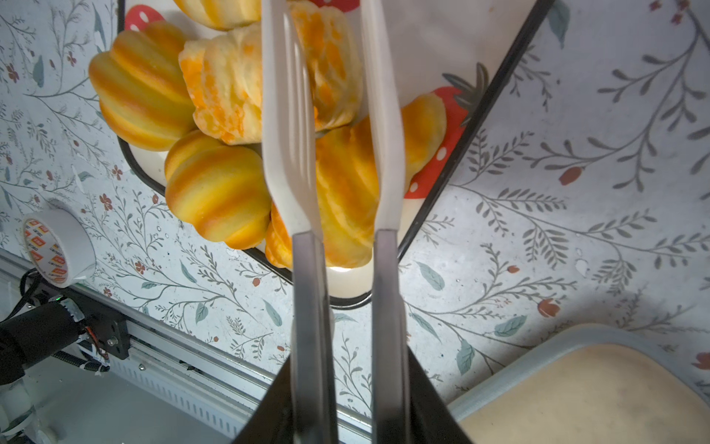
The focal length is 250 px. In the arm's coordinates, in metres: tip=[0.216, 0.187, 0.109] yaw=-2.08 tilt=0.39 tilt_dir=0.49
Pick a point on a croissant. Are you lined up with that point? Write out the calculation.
Croissant: pixel (346, 199)
Going straight down, the gripper lands at: (397, 256)
Error right in the image ≈ -0.021 m
Error up in the image ≈ 0.048 m
Image right, in the arm's axes = (cos(yaw), sin(yaw)) = (cos(-2.08), sin(-2.08)) = (-0.487, -0.873)
Image up, in the arm's axes = (-sin(yaw), cos(yaw)) = (0.873, -0.487)
Move = error right × image right + error up × image up = -0.021 × (-0.487, -0.873) + 0.048 × (0.873, -0.487) = (0.052, -0.005) m
Goal = tip + move = (0.216, 0.187) + (0.052, -0.005) = (0.268, 0.182) m
Distance to move = √(0.052² + (-0.005)²) = 0.052 m
Lined up (within 0.02 m)? 0.052 ≥ 0.02, so no
